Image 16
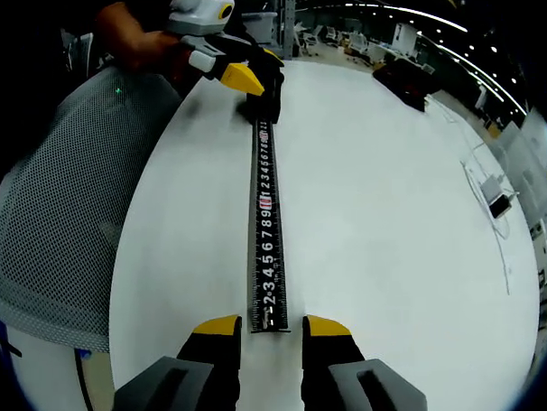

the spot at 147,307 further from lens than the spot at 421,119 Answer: no
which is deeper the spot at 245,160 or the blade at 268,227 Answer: spot at 245,160
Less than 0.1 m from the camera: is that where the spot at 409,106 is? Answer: no
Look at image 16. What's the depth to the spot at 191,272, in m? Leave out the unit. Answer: 0.136
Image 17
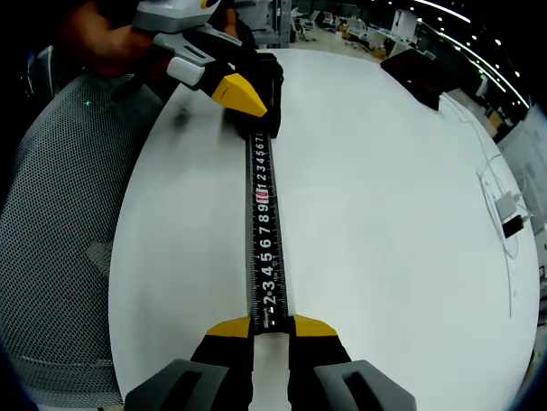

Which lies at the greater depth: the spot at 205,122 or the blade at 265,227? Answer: spot at 205,122
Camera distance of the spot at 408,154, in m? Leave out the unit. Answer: 0.185
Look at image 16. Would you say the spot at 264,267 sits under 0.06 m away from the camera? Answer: no
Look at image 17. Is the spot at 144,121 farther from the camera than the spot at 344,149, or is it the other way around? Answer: spot at 144,121
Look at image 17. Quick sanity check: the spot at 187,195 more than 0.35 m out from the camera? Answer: no
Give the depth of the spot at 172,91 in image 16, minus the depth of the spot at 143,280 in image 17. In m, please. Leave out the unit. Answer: 0.183
